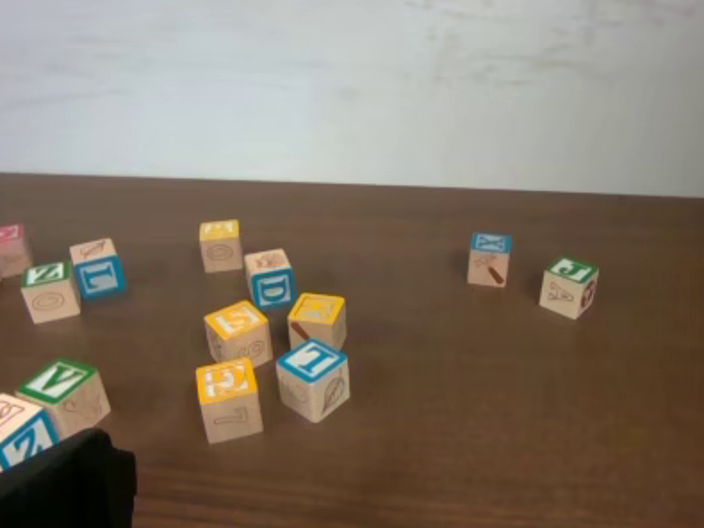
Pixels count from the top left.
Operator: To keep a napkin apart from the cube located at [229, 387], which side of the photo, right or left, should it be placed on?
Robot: Right
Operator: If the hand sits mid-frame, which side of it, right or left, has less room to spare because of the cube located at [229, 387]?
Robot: Left
